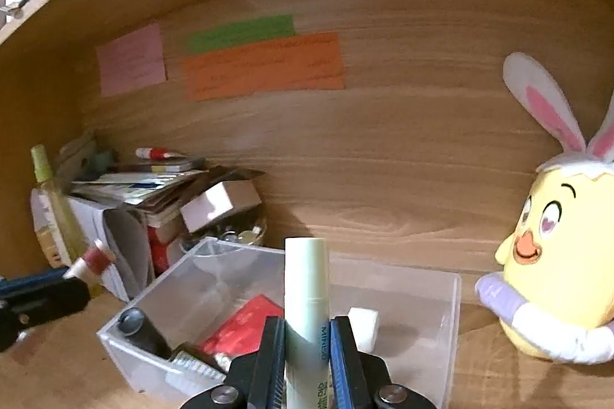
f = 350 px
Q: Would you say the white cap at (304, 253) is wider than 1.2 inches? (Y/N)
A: N.
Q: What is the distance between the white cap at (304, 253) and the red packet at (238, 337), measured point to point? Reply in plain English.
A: About 8.5 inches apart.
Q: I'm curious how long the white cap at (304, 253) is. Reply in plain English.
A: It comes to about 0.8 inches.
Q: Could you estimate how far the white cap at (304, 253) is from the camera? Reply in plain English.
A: I'd say 4.6 inches.
